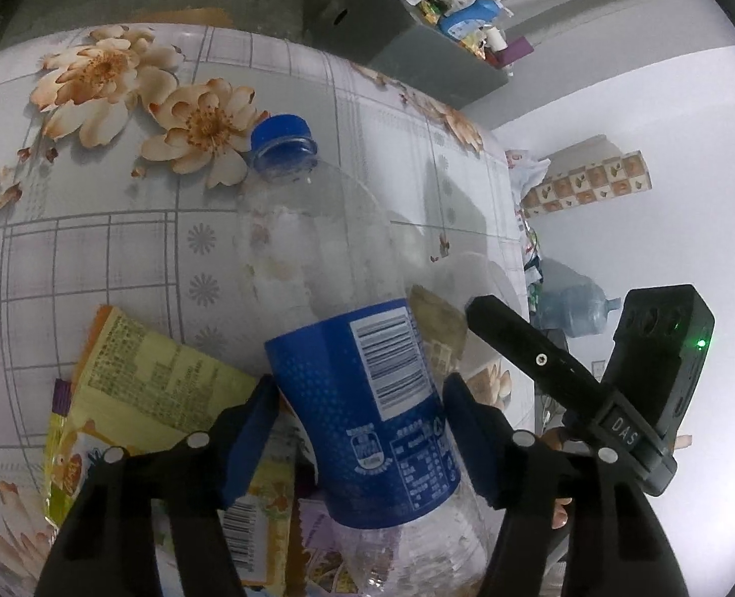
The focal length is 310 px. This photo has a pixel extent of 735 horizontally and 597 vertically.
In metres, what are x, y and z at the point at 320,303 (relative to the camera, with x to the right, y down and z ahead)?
(-0.015, 0.001, 0.098)

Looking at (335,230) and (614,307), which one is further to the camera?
(614,307)

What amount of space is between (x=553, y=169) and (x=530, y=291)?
25.36 inches

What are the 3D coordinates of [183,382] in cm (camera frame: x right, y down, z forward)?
(-7.2, 3.3, 10.3)

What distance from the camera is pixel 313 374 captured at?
0.301 feet

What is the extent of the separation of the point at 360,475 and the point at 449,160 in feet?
0.855

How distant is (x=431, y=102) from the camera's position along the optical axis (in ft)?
0.840

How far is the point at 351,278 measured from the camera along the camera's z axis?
102 mm

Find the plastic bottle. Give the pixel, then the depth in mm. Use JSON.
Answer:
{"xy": [356, 385], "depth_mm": 90}

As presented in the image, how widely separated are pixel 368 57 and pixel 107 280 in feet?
2.752

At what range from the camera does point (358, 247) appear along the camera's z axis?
4.18 inches

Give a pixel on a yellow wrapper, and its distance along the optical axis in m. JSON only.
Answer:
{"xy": [159, 380], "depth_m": 0.097}

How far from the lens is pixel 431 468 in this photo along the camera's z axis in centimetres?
9.2

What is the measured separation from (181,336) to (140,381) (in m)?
0.030

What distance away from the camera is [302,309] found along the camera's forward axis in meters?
0.098

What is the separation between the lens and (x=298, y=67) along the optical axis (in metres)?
0.167

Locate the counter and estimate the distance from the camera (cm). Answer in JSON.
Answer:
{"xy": [109, 264], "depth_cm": 9.8}

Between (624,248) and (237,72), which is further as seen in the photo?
(624,248)

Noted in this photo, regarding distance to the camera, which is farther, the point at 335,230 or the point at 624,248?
the point at 624,248

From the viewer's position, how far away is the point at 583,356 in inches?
53.86
